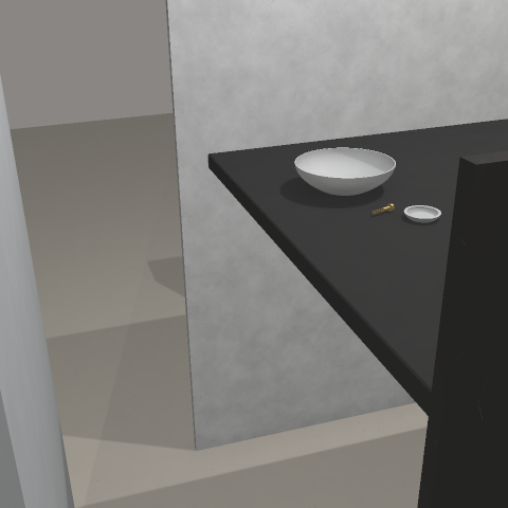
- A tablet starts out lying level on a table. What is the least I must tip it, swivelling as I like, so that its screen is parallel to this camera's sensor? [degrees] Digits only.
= 65
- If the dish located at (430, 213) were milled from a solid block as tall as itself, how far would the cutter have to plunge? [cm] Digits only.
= 0.7
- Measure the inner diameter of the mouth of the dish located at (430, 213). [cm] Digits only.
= 4.3
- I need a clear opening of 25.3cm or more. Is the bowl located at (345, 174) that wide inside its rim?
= nope
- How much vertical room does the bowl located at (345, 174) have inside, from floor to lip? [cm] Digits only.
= 3.9
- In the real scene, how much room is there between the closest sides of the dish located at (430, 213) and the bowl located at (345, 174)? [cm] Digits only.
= 6.6
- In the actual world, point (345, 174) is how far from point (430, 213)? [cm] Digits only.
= 19.8
